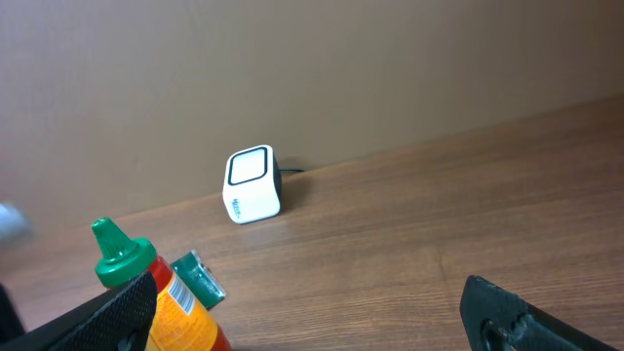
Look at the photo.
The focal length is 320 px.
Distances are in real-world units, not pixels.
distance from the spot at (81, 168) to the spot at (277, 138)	17 inches.
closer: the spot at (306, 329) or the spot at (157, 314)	The spot at (157, 314).
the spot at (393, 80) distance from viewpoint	22 inches.
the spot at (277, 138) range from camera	24 inches.
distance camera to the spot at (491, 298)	3 inches.
